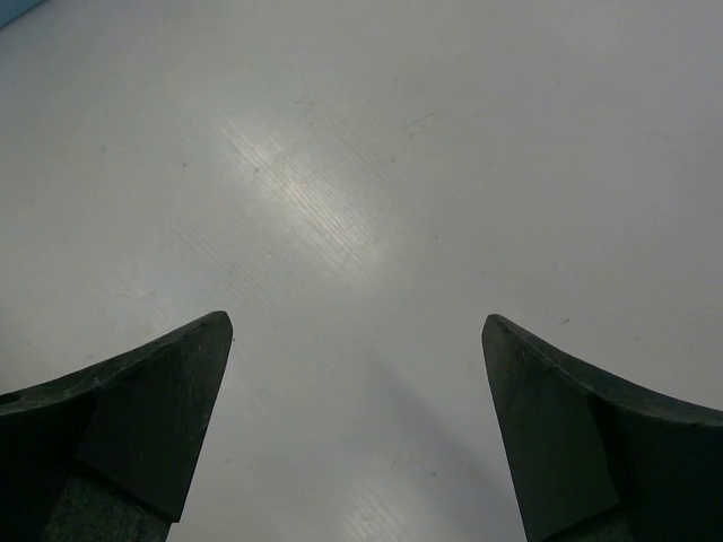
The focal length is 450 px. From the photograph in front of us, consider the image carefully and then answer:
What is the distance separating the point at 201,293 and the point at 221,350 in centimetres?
23.5

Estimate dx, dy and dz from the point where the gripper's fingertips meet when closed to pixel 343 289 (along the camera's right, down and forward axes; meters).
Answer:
(-0.016, -0.002, 0.202)

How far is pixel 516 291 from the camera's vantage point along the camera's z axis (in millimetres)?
338

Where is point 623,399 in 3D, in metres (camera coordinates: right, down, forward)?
(0.044, 0.023, 0.078)

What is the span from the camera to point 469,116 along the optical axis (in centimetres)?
35.2

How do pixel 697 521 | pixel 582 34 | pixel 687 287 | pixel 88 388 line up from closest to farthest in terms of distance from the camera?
pixel 697 521 < pixel 88 388 < pixel 687 287 < pixel 582 34

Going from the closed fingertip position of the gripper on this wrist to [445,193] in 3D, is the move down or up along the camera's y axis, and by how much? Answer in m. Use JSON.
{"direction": "up", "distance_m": 0.077}

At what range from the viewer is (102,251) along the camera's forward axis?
37.5cm

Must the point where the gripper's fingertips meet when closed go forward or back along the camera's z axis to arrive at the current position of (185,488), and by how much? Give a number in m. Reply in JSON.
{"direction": "back", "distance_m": 0.031}

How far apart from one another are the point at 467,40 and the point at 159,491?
0.370 meters

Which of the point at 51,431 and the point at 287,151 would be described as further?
the point at 287,151

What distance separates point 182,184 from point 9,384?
0.744ft

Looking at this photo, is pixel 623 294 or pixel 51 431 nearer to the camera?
pixel 51 431

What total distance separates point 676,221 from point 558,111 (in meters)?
0.122

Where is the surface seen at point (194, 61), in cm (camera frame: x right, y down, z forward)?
(-15.3, -17.8, 38.0)

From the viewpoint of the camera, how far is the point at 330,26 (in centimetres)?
36.9

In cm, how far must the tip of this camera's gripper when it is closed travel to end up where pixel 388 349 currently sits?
20.1

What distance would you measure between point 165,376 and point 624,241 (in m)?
0.334

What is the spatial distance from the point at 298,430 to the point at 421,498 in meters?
0.107

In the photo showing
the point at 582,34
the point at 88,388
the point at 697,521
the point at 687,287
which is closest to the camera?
the point at 697,521

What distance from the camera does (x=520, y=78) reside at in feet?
1.148

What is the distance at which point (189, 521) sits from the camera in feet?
1.149

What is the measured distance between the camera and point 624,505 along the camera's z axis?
0.068 metres

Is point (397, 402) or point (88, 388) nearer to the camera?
point (88, 388)

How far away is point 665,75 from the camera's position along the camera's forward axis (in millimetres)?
339

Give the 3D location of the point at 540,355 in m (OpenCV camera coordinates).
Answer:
(0.040, 0.021, 0.104)

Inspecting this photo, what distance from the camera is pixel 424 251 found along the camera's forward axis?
347 millimetres
